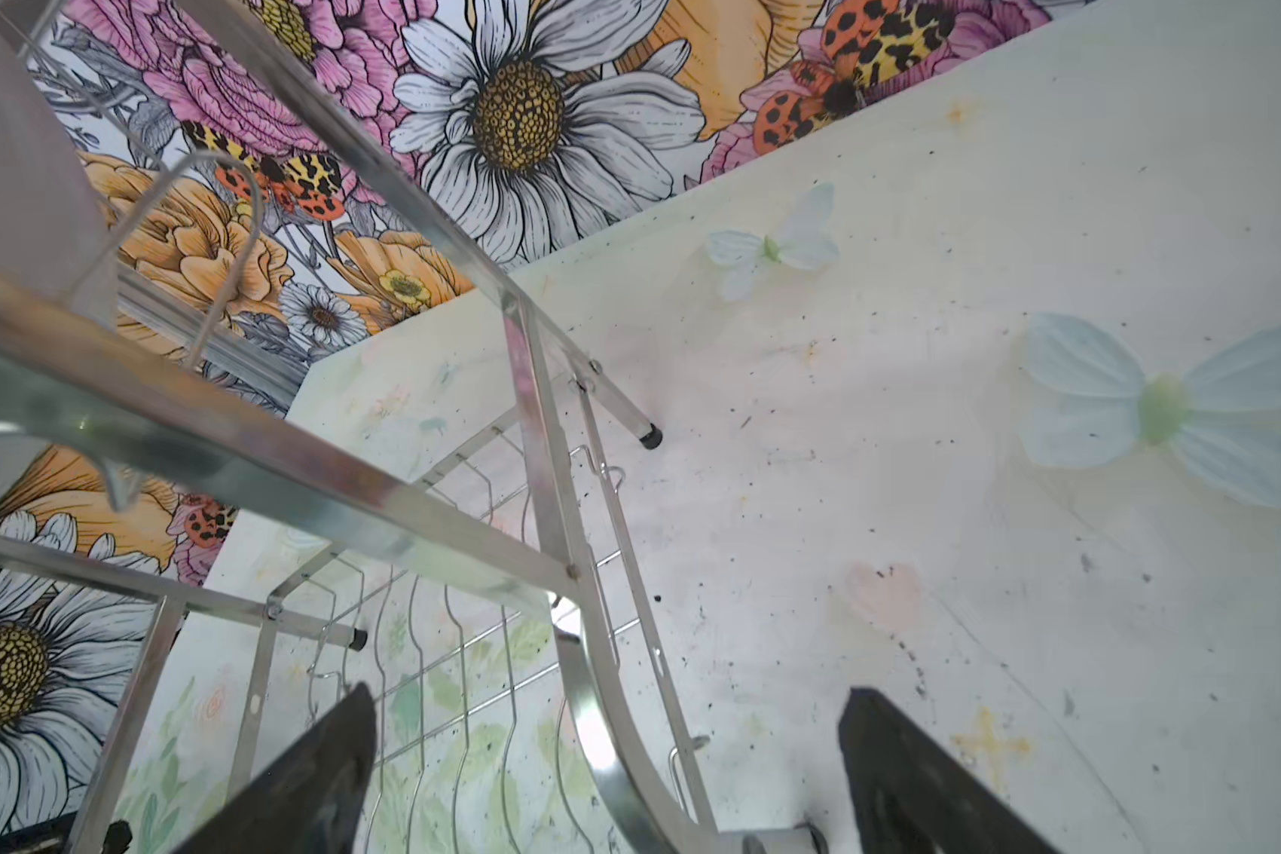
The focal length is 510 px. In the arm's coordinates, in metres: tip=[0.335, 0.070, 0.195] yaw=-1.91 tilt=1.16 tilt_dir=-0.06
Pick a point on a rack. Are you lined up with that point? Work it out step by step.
Rack: pixel (99, 396)
Going straight down, the gripper lands at: (833, 769)
Gap right in the picture ~ -0.040 m
Gap up in the picture ~ 0.036 m
Picture right, in the arm's axes = (cos(yaw), sin(yaw)) = (cos(-1.91), sin(-1.91)) = (-0.333, -0.943)
Picture up, in the arm's axes = (-sin(yaw), cos(yaw)) = (0.943, -0.333)
Move = gap right * picture right + gap up * picture up = -0.040 * (-0.333, -0.943) + 0.036 * (0.943, -0.333) = (0.047, 0.026) m
Target = tip + move = (0.335, 0.070) + (0.047, 0.026) = (0.382, 0.096) m
Distance to move = sqrt(0.047**2 + 0.026**2) = 0.054 m
Lined up (within 0.02 m)? 0.054 >= 0.02, so no
